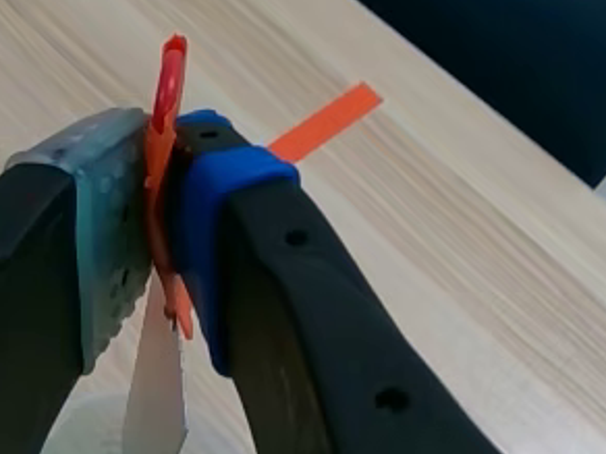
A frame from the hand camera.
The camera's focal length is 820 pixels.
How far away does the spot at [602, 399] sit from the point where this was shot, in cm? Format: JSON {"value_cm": 45.7}
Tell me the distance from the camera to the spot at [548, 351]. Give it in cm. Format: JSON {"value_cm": 46.4}
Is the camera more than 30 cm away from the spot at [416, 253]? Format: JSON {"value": true}
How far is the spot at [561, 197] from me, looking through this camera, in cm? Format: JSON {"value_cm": 53.2}
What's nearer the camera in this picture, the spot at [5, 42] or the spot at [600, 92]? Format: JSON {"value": "spot at [5, 42]"}
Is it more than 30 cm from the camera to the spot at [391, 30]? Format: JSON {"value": true}
